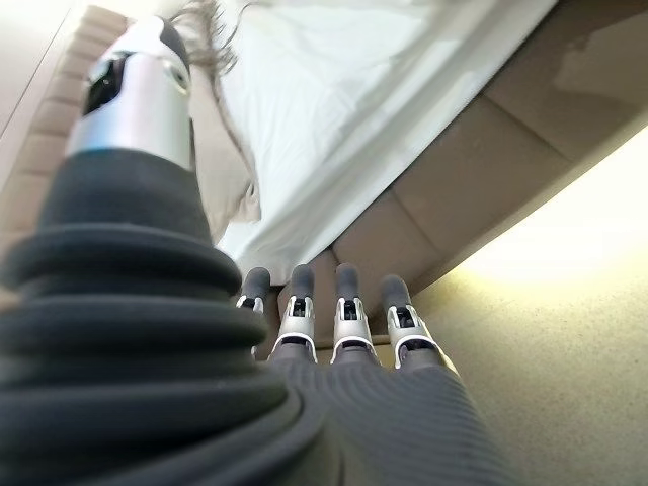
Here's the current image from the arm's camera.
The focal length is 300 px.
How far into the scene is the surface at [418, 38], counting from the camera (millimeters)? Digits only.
400
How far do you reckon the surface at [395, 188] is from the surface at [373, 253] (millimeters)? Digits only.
129
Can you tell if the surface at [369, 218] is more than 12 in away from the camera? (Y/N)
Y
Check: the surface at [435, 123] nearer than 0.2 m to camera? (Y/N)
N
